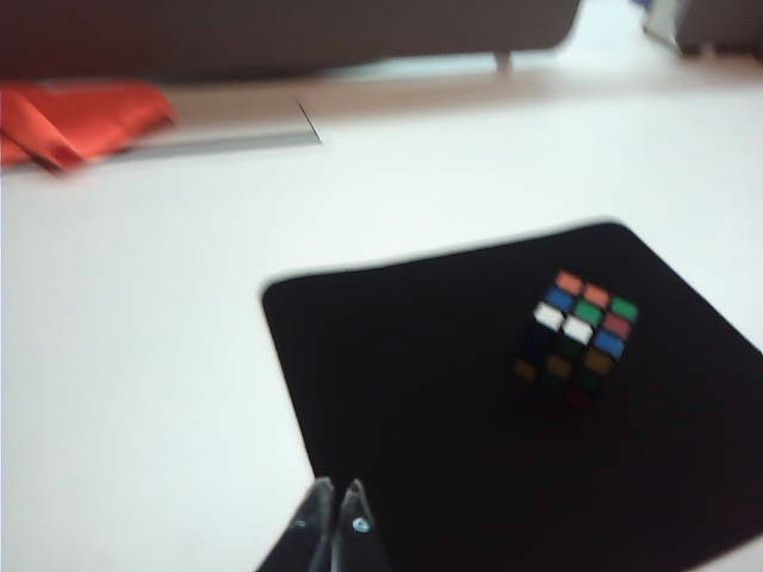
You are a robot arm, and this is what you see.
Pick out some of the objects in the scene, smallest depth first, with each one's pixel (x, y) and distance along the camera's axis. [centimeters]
colorful rubik's cube: [577, 334], 35.3 cm
black mouse pad: [399, 380], 38.1 cm
orange fabric: [62, 126], 53.6 cm

